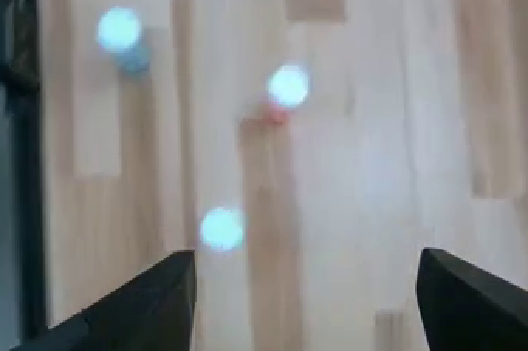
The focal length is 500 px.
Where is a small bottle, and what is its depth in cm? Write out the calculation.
Position in the image: (121, 28)
Opposite edges: (101, 47), (143, 36)
Apparent size = √((143 - 101)² + (47 - 36)²) = 43 px
Physical size ≈ 2.7 cm
Distance = focal length · physical size / apparent size = 500 · 2.7 / 43 = 31.4 cm
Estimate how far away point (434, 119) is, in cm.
39.3
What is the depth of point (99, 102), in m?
0.364
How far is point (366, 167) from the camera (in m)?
0.384
